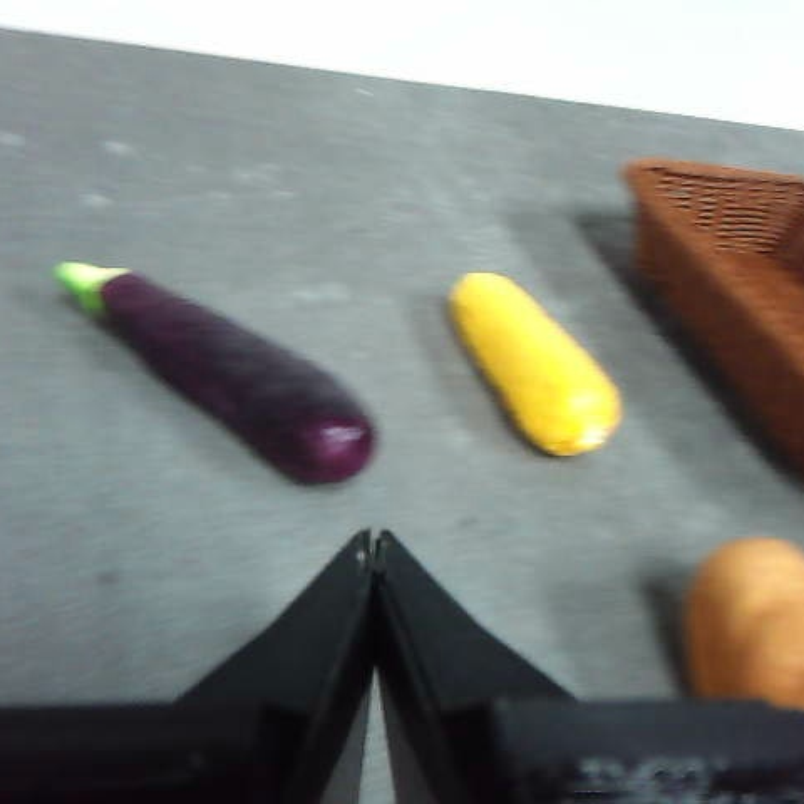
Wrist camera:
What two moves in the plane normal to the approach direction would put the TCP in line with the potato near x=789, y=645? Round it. right by 0.13 metres; down by 0.09 metres
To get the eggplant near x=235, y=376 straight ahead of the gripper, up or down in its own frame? down
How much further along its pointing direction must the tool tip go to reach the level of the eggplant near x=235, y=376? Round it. 0.19 metres
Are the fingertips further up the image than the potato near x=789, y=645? yes
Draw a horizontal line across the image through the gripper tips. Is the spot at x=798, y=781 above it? no
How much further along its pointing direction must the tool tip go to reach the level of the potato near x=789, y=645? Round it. 0.09 metres
